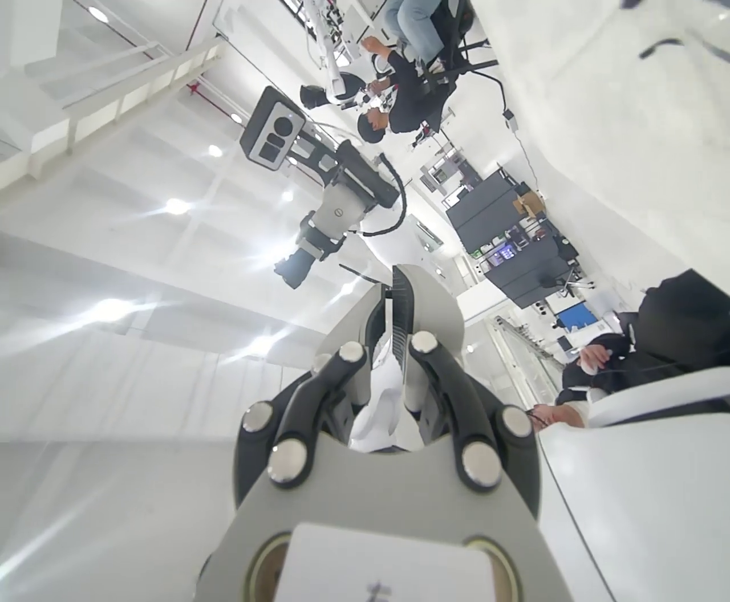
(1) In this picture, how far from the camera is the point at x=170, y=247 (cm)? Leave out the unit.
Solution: 418.8
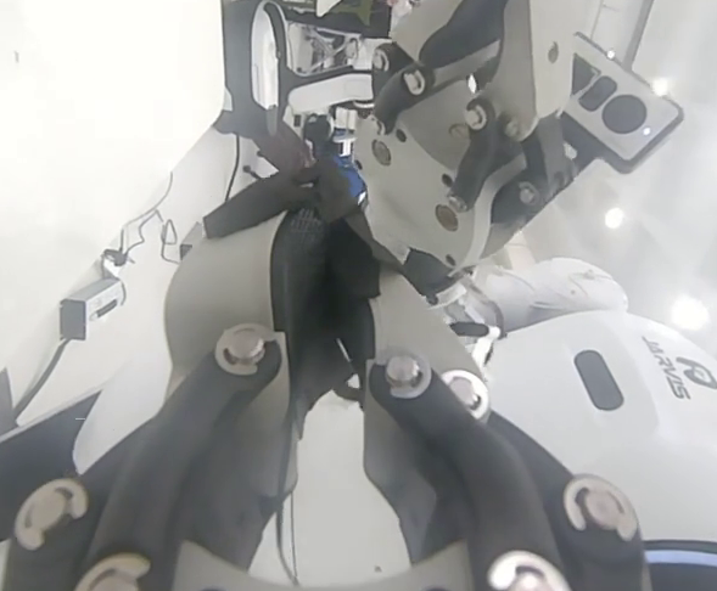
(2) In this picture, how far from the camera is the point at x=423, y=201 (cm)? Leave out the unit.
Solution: 21.3
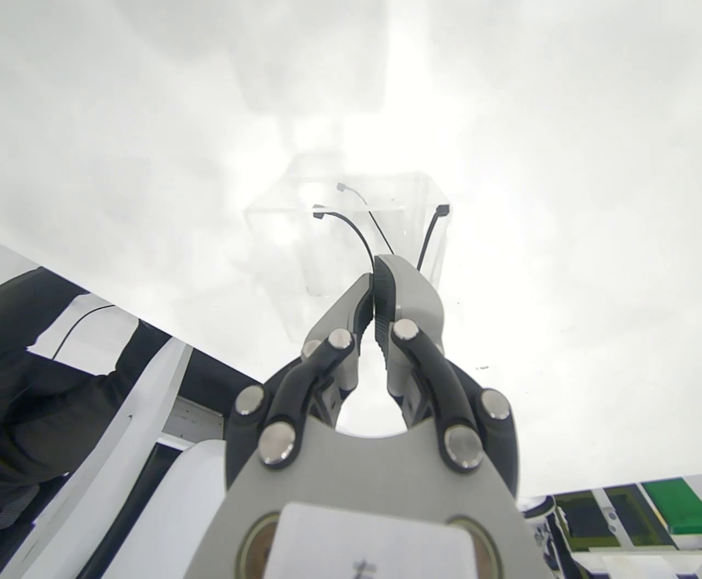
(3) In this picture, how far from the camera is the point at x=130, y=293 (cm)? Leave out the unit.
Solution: 19.8
